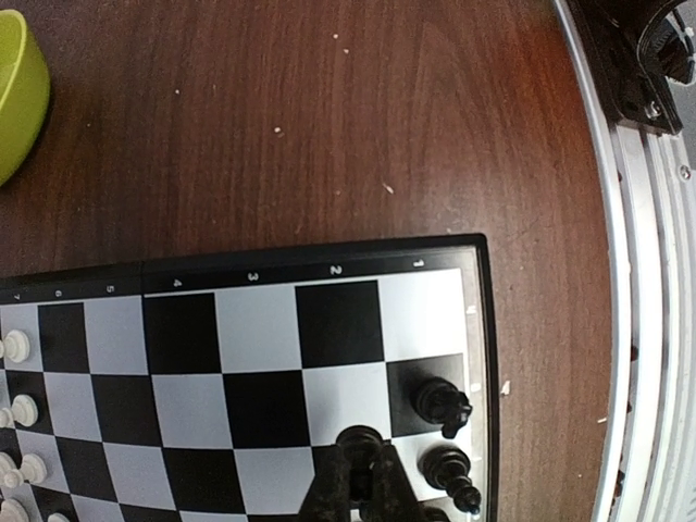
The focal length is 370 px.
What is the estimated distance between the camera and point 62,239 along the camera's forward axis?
5.73 inches

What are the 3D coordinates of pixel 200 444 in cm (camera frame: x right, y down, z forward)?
(-6.3, 7.0, 12.8)

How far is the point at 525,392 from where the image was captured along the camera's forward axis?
0.511 feet

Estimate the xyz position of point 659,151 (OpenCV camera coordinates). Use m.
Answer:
(0.194, -0.076, 0.172)

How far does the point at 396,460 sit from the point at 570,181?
16.2 centimetres

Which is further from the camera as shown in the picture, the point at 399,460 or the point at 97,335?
the point at 97,335

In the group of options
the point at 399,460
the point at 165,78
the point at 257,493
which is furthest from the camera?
the point at 165,78

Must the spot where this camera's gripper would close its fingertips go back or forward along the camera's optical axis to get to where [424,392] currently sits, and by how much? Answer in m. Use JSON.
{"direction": "forward", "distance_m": 0.038}

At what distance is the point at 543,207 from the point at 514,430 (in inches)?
4.31

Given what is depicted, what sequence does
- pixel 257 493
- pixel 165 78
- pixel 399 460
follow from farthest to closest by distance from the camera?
1. pixel 165 78
2. pixel 257 493
3. pixel 399 460

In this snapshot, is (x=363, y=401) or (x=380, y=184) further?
(x=380, y=184)

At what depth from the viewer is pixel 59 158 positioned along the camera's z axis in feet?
0.487

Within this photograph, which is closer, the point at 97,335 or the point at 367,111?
the point at 97,335

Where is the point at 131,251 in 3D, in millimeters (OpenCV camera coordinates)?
(-105, -9, 148)

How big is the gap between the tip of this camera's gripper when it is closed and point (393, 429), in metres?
0.043

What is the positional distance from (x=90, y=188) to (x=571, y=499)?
0.305 meters

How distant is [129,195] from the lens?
150 millimetres

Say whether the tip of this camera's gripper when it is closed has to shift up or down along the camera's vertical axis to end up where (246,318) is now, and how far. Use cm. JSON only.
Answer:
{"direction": "up", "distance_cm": 3.5}

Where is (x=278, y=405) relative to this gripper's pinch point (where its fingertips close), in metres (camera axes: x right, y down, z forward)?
(-0.031, -0.002, 0.039)

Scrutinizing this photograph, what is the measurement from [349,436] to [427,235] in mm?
82

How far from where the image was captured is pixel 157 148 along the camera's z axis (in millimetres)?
153

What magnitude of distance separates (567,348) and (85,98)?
291mm

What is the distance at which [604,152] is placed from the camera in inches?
6.64

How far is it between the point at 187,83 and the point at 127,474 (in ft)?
0.622

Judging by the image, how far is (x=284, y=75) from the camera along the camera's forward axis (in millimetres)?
160

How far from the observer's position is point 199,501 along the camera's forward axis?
0.125 m

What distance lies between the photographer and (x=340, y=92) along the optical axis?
16.1cm
